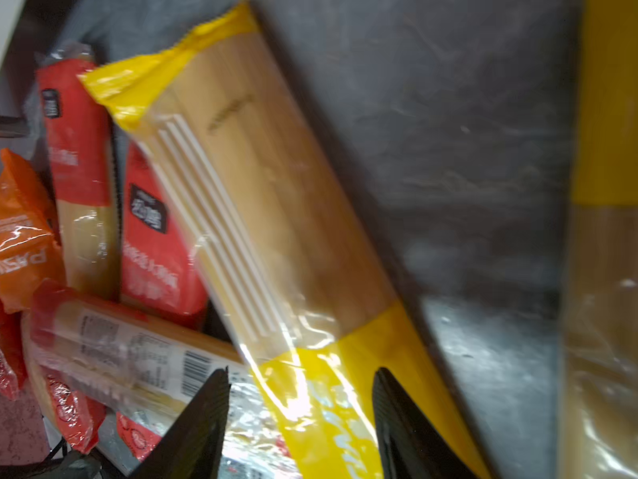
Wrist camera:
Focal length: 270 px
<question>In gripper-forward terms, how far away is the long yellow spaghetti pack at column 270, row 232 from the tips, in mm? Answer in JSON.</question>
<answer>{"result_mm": 45}</answer>
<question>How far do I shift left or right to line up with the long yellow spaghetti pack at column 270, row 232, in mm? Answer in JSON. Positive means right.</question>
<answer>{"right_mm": -10}</answer>
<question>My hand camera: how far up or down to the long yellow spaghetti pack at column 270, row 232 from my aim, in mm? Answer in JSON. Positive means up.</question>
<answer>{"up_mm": 34}</answer>
